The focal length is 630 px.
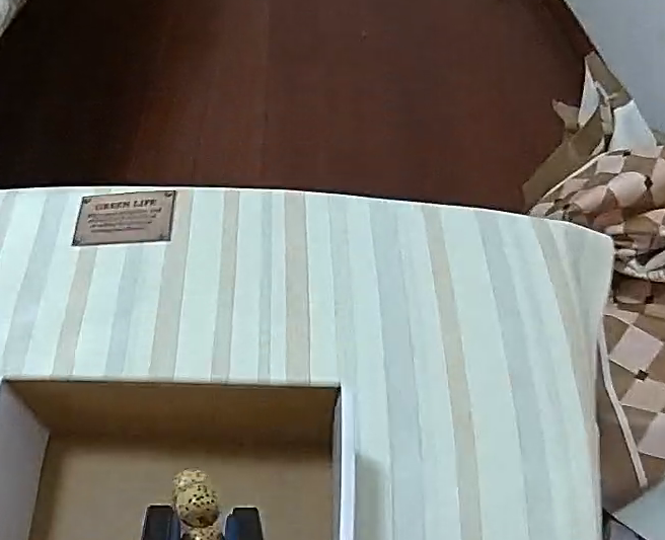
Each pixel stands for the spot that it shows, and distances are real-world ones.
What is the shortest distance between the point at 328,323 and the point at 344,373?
0.114ft

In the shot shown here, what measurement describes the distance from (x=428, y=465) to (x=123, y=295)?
219 mm

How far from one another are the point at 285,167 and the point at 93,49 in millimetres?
640

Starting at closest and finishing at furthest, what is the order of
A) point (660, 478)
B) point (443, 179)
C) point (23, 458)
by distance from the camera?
1. point (23, 458)
2. point (660, 478)
3. point (443, 179)

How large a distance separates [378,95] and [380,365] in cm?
96.7

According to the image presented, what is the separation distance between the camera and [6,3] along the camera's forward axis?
0.745 m

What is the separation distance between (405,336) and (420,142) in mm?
837

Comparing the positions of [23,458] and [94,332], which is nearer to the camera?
[23,458]

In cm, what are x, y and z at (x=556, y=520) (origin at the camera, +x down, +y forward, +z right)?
(13.0, 31.1, 12.9)

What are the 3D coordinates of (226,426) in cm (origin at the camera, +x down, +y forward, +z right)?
(8.0, 31.1, -5.4)

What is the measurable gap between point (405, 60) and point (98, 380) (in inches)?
47.17

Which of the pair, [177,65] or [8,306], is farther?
[177,65]

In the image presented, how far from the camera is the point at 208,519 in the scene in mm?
114

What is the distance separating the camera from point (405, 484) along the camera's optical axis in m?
0.321

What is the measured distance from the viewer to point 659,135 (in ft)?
3.246

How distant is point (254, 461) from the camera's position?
0.323m

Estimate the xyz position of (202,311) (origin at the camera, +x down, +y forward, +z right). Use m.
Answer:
(0.026, 0.386, -0.081)

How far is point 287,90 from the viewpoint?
1244 millimetres

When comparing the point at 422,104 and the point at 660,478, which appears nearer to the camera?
the point at 660,478

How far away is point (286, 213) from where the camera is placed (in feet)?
1.430

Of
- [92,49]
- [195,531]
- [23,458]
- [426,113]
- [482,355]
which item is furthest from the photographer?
[92,49]

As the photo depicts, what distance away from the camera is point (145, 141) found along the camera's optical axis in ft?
3.765

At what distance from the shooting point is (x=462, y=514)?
0.312m
